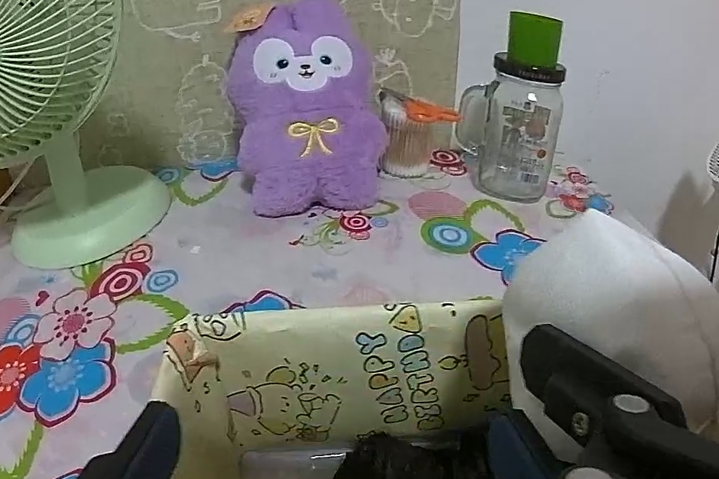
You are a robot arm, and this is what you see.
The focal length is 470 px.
If only a small patch of counter is free, is the purple plush toy the better one to put there rather than the green cap located at (533, 43)? No
Which would be easier to squeeze onto a nearly full shelf, the green cap located at (533, 43) or the purple plush toy? The green cap
Would pushing the green cap located at (533, 43) to the left, as seen from the camera, move it toward the purple plush toy? Yes
Should I advise someone starting from the green cap located at (533, 43) to search to the right in the image for the purple plush toy? No
Would a gripper entering from the right border of the photo reach the white cloth located at (601, 282) sooner than one entering from the left border? Yes
